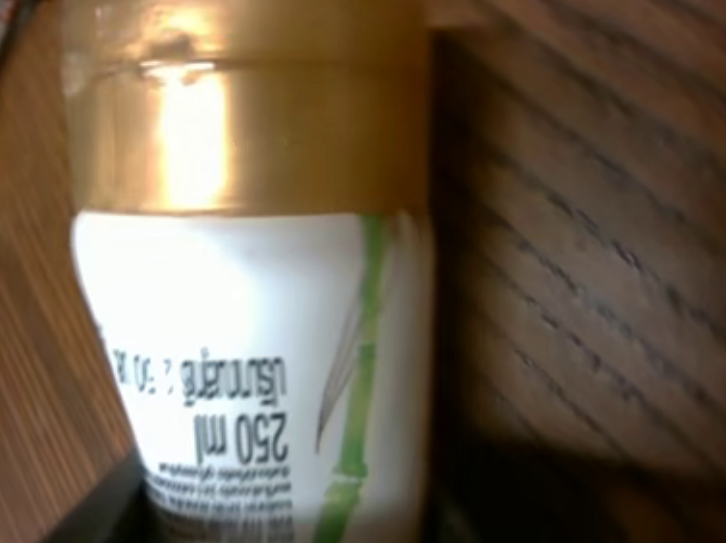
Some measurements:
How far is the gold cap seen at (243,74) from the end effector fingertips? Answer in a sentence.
From the end effector fingertips to the gold cap seen at (243,74) it is 0.061 m.
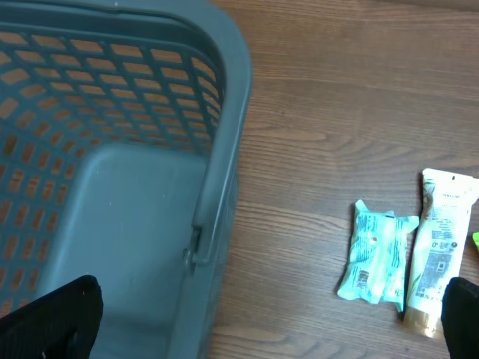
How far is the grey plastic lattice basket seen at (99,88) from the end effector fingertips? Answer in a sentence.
From the end effector fingertips to the grey plastic lattice basket seen at (99,88) it is 0.315 m.
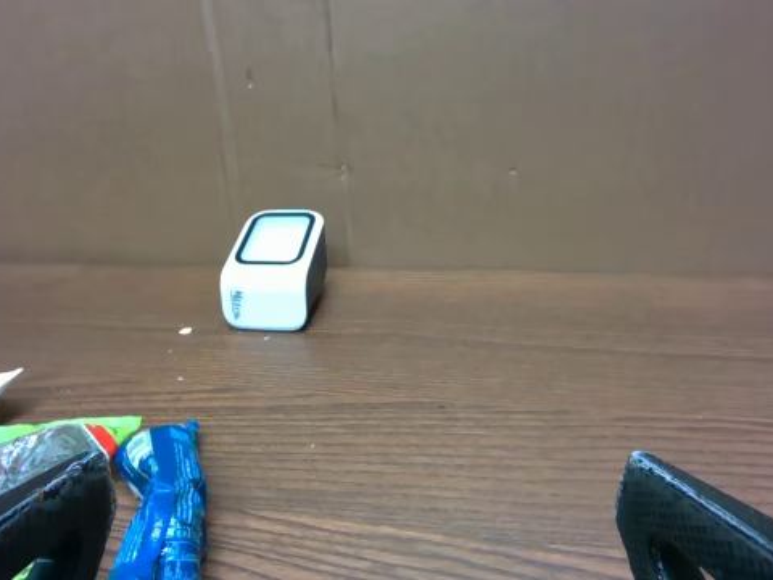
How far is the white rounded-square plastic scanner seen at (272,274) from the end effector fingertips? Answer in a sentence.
From the end effector fingertips to the white rounded-square plastic scanner seen at (272,274) it is 0.427 m.
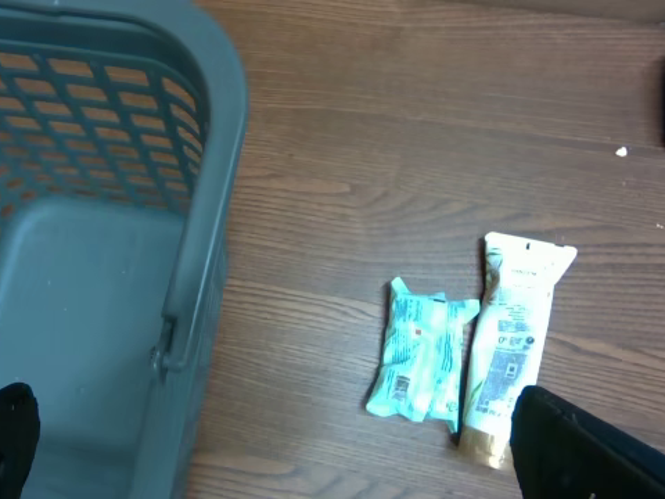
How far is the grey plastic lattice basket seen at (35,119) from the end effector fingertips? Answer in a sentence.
From the end effector fingertips to the grey plastic lattice basket seen at (35,119) it is 0.307 m.
